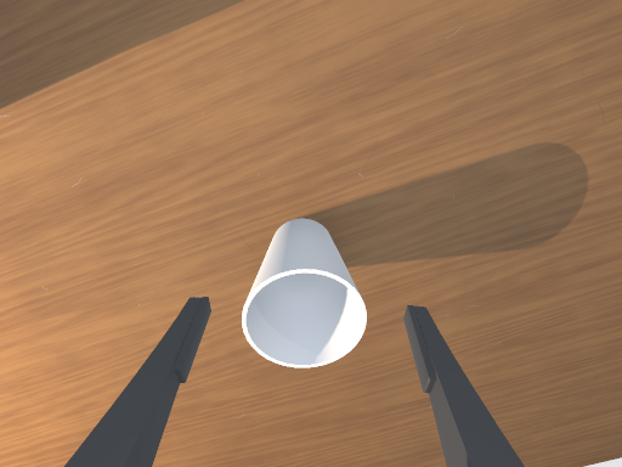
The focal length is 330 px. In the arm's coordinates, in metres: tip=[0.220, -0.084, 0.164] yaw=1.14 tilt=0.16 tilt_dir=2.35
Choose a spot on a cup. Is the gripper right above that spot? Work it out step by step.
Cup: pixel (303, 302)
Going straight down, the gripper lands at: (301, 179)
Gap right in the picture ~ 0.003 m
Gap up in the picture ~ -0.099 m
Picture right, in the arm's axes = (cos(yaw), sin(yaw)) = (cos(1.14), sin(1.14)) = (0.418, 0.909)
Picture up, in the arm's axes = (-sin(yaw), cos(yaw)) = (-0.909, 0.418)
Move = gap right * picture right + gap up * picture up = 0.003 * (0.418, 0.909) + (-0.099) * (-0.909, 0.418) = (0.091, -0.039) m
Goal = tip + move = (0.220, -0.084) + (0.091, -0.039) = (0.311, -0.123) m
Distance to move = sqrt(0.091**2 + (-0.039)**2) = 0.099 m
Lined up (within 0.02 m)? 0.099 >= 0.02, so no
